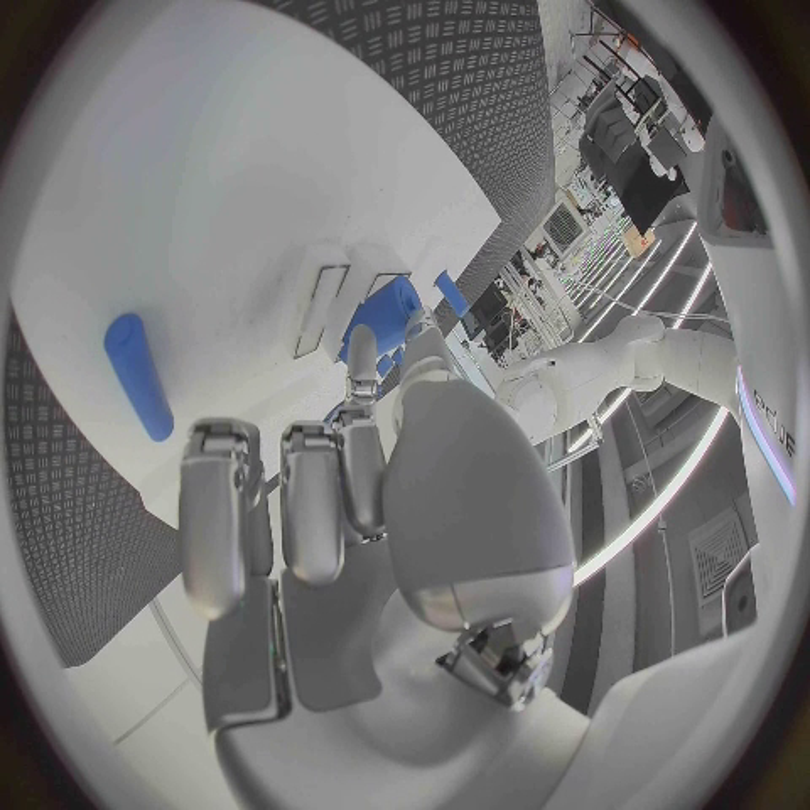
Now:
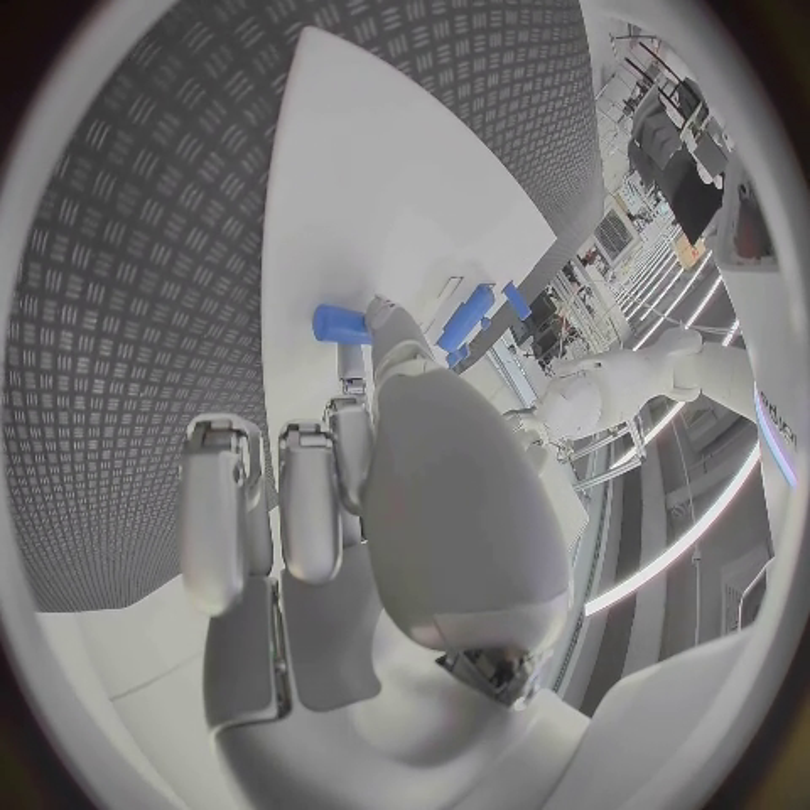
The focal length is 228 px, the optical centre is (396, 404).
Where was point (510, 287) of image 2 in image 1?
[444, 280]
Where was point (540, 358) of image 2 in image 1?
[493, 351]
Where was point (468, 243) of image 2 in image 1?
[357, 221]
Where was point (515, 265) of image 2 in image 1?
[449, 253]
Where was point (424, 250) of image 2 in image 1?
[271, 239]
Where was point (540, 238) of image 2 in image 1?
[480, 220]
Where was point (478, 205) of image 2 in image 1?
[359, 158]
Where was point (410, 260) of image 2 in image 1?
[251, 258]
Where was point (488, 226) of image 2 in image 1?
[389, 195]
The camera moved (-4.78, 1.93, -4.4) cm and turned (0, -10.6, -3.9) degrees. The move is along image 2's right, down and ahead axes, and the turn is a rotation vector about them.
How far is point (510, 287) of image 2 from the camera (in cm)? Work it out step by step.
Match in image 1: (444, 280)
Lens distortion: too large to triangulate
Estimated depth ≈ 25.9 cm
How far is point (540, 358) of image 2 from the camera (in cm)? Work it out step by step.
Match in image 1: (493, 351)
Lens distortion: too large to triangulate
Estimated depth ≈ 172.3 cm
